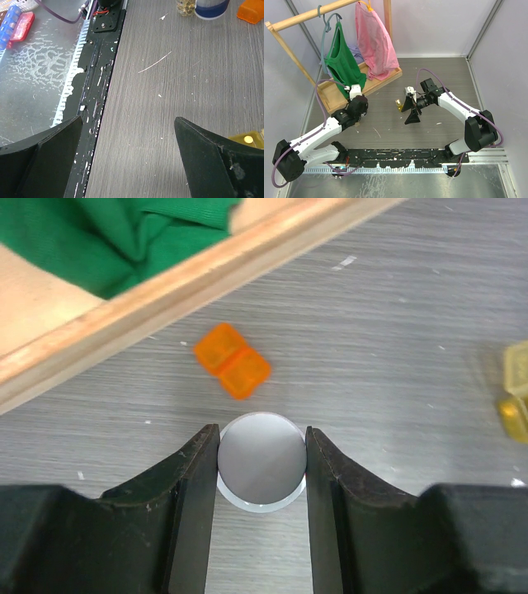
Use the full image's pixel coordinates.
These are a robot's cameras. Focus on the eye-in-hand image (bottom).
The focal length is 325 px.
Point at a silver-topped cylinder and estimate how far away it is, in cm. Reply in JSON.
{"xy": [261, 459], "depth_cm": 13.8}
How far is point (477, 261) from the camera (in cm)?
29.2
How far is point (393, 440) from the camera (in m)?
0.273
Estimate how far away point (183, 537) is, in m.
0.085
